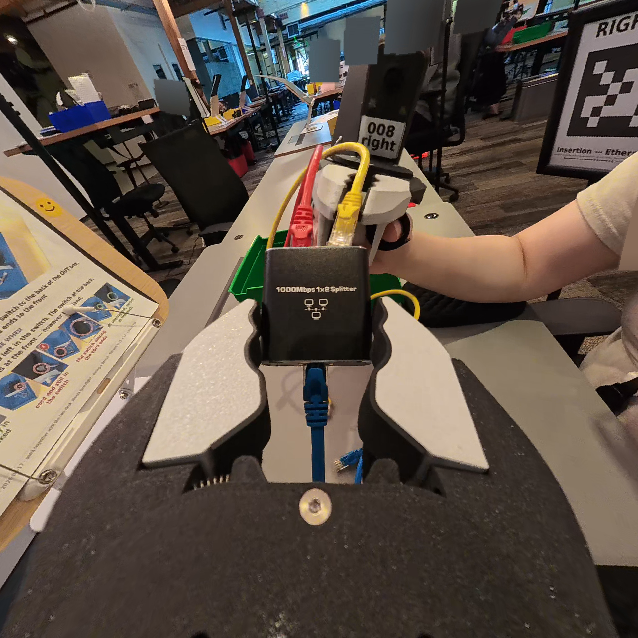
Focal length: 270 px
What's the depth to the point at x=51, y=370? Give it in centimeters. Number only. 27.0
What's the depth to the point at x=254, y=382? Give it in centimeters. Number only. 7.9
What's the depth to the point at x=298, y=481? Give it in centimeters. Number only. 31.7
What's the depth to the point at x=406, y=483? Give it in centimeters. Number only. 6.8
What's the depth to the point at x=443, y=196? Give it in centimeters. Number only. 231.8
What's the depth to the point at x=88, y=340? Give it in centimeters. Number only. 30.8
